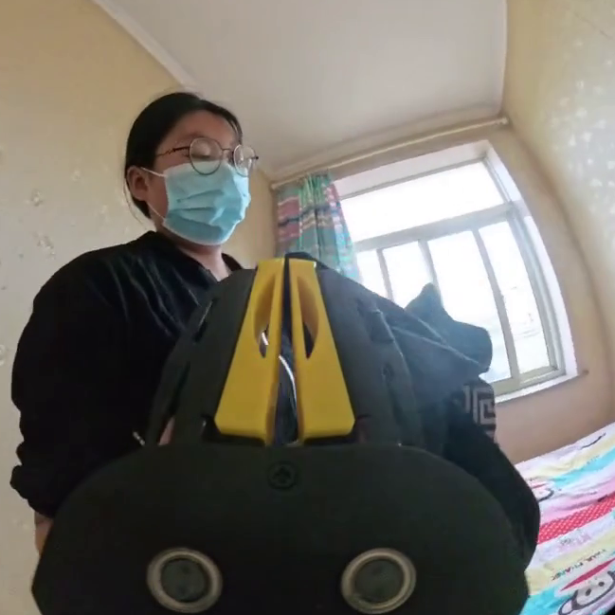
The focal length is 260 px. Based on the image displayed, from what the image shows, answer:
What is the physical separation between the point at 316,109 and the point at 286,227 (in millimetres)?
1342

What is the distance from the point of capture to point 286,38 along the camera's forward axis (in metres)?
1.470

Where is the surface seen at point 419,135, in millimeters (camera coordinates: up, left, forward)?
(1863, -1311, 2429)

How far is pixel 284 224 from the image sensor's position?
2.885 m

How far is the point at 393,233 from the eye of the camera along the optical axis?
8.966 ft

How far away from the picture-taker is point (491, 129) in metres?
2.139

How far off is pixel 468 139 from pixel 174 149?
3188mm

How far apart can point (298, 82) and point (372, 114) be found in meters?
0.904

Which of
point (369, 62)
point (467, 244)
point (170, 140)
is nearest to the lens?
point (170, 140)

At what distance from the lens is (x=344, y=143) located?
272.9cm

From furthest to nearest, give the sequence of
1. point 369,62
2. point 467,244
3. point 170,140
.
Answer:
1. point 467,244
2. point 369,62
3. point 170,140

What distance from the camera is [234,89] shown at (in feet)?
6.273

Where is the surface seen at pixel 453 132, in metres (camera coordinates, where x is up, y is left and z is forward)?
(1.846, -1.680, 2.281)

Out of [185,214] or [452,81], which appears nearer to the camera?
[185,214]

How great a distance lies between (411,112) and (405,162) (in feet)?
1.939

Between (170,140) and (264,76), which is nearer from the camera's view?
(170,140)

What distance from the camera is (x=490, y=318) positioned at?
88.08 inches

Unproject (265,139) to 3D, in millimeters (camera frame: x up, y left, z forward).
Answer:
(1889, 446, 2584)

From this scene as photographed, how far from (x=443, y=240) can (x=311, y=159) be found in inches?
71.34

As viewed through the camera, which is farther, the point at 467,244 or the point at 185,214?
the point at 467,244

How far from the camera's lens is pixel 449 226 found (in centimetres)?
250.3

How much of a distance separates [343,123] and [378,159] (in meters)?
0.566

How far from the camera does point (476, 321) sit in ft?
7.481
